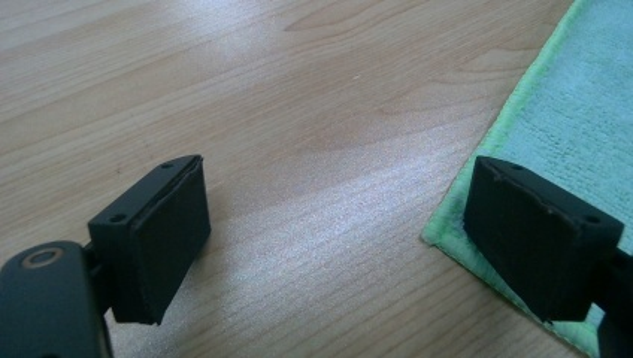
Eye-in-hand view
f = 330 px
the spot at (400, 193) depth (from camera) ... 4 in
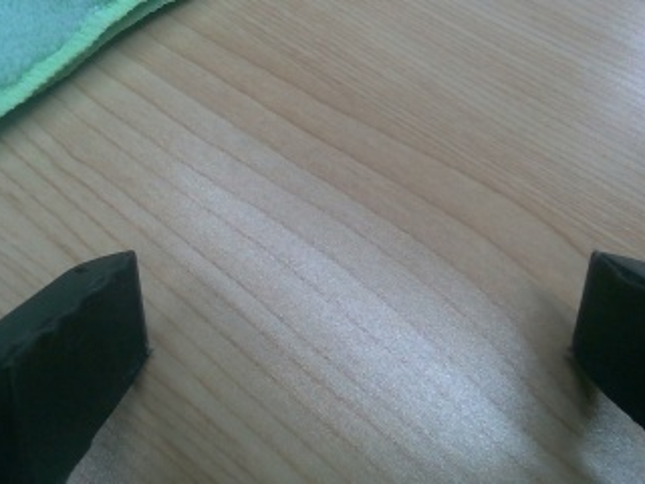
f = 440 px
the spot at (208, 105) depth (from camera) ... 5 in
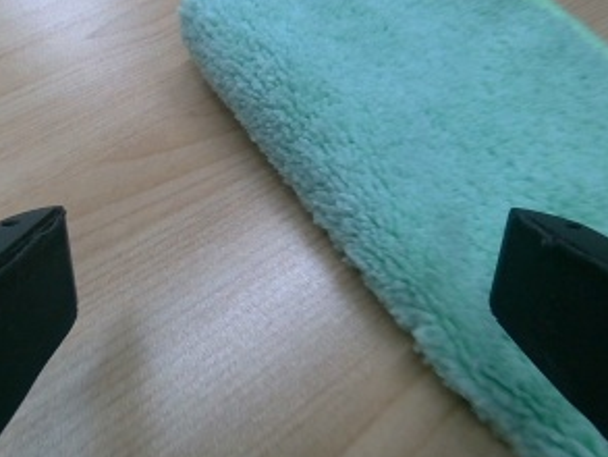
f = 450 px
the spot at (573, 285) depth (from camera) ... 3 in
